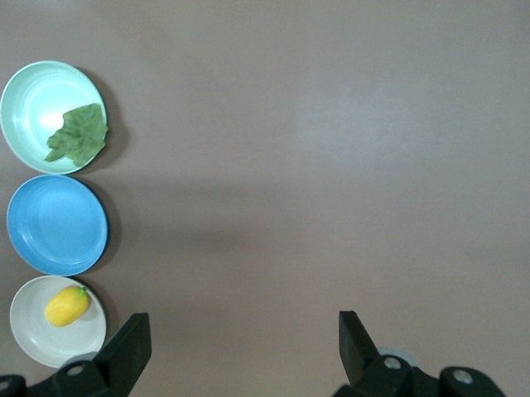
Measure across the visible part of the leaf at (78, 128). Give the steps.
Physical size ≈ 10.3 cm
Edges: (72, 162), (82, 106)
Apparent size = √((82 − 72)² + (162 − 106)²) = 57 px
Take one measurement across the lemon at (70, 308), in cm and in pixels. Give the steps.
Physical size ≈ 5.9 cm
Edges: (56, 294), (78, 316)
Apparent size = √((78 − 56)² + (316 − 294)²) = 31 px
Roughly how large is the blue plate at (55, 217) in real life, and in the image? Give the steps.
Physical size ≈ 19.4 cm
Edges: (57, 175), (57, 275)
Apparent size = 275 − 175 = 100 px
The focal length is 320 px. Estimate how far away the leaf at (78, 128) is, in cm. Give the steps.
Distance from the camera = focal length × physical size / apparent size = 320 × 10.3 / 57 = 57.8 cm
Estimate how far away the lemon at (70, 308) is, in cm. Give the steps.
Distance from the camera = focal length × physical size / apparent size = 320 × 5.9 / 31 = 60.9 cm
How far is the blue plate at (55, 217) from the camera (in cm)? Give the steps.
Distance from the camera = focal length × physical size / apparent size = 320 × 19.4 / 100 = 62.1 cm
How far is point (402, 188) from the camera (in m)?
0.564
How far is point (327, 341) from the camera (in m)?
0.617
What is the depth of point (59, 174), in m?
0.591
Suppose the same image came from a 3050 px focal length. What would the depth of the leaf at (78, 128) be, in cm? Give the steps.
Distance from the camera = focal length × physical size / apparent size = 3050 × 10.3 / 57 = 551.1 cm
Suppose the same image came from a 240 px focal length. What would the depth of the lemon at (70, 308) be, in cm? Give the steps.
Distance from the camera = focal length × physical size / apparent size = 240 × 5.9 / 31 = 45.7 cm
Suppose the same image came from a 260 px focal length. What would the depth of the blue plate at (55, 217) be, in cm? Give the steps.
Distance from the camera = focal length × physical size / apparent size = 260 × 19.4 / 100 = 50.4 cm
